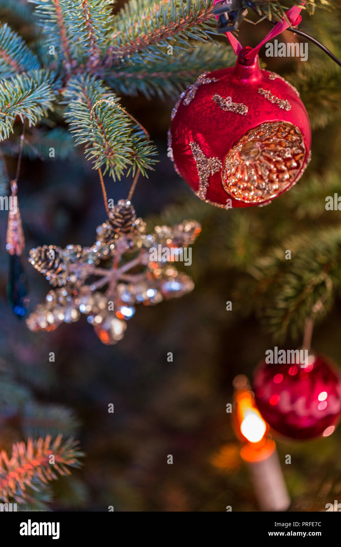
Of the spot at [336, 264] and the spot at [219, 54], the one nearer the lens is the spot at [219, 54].
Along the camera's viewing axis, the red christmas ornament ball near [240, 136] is 21.0 cm out.
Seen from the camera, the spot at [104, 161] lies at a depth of 22.3 cm.
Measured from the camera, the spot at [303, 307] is 30.0 cm away.
